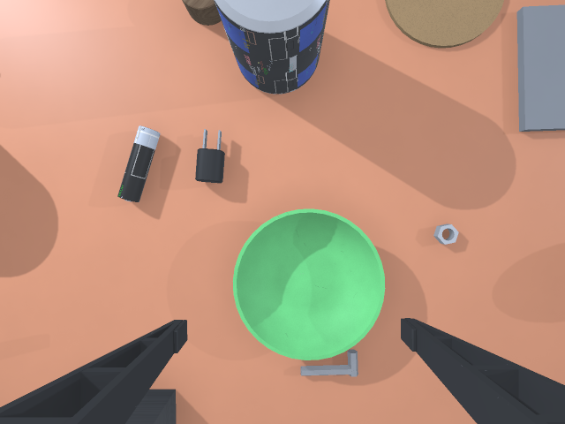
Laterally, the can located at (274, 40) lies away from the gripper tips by one centimetre left.
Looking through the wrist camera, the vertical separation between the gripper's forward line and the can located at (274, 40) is sixteen centimetres up.
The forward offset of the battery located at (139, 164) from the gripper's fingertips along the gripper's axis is eleven centimetres.
